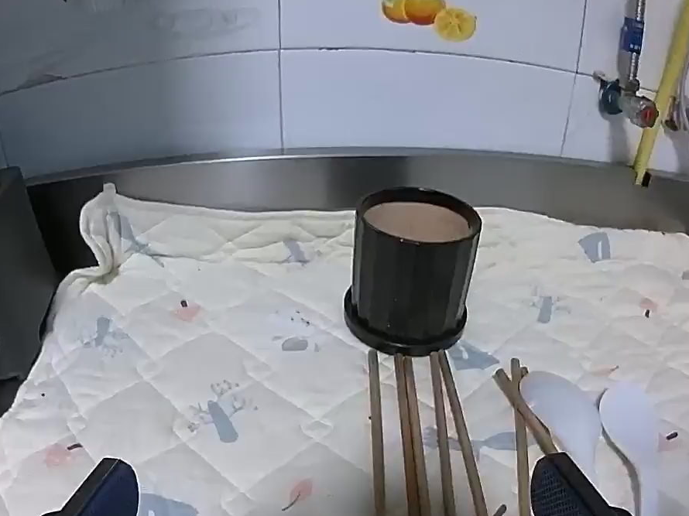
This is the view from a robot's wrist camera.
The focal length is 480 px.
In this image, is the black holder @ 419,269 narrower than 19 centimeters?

yes

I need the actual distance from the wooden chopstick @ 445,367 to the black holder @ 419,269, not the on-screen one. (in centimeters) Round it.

9 centimeters

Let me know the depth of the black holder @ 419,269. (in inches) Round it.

14 inches

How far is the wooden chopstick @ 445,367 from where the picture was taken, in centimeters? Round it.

39 centimeters

